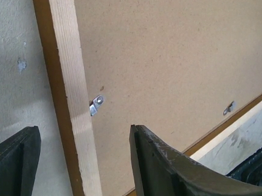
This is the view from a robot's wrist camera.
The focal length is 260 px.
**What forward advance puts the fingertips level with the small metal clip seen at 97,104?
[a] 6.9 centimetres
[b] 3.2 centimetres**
[b] 3.2 centimetres

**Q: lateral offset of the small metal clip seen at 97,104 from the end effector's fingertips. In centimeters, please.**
right 0.6 centimetres

